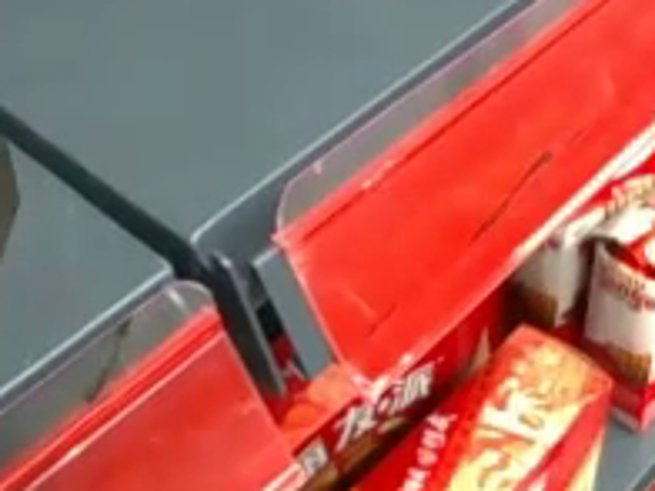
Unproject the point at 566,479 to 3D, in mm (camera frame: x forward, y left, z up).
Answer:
(568, -118, -118)

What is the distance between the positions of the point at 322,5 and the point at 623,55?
7.2 centimetres

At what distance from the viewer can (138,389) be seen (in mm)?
194

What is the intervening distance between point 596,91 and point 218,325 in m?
0.113

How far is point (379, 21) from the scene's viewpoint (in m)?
0.254

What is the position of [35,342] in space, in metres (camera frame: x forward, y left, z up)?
(0.196, 0.051, -0.017)

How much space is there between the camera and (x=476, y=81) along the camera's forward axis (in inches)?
9.42

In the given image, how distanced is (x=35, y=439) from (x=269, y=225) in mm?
61

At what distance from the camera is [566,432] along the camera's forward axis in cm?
53.7

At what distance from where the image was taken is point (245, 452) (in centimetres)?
20.8

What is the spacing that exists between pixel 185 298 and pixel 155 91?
0.059m

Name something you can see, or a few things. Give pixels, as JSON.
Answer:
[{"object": "thin divider wire", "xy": [91, 185]}]

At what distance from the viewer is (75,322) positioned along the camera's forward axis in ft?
0.652

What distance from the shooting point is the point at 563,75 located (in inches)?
10.07

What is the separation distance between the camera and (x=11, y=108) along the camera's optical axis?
0.241 m

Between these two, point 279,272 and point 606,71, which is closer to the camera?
point 279,272
